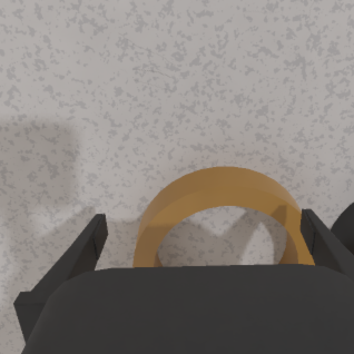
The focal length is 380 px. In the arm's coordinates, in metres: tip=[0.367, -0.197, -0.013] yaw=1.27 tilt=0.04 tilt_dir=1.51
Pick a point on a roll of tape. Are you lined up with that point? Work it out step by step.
Roll of tape: at (218, 193)
Going straight down, the gripper lands at: (201, 204)
Gap right in the picture ~ 0.008 m
Gap up in the picture ~ 0.006 m
Picture right, in the arm's axes = (cos(yaw), sin(yaw)) = (cos(1.27), sin(1.27)) = (0.296, 0.955)
Picture up, in the arm's axes = (-sin(yaw), cos(yaw)) = (-0.955, 0.296)
Move = gap right * picture right + gap up * picture up = 0.008 * (0.296, 0.955) + 0.006 * (-0.955, 0.296) = (-0.003, 0.009) m
Target = tip + move = (0.367, -0.197) + (-0.003, 0.009) = (0.364, -0.188) m
Length of the move = sqrt((-0.003)**2 + 0.009**2) = 0.009 m
Lined up (within 0.02 m)? 0.009 < 0.02, so yes
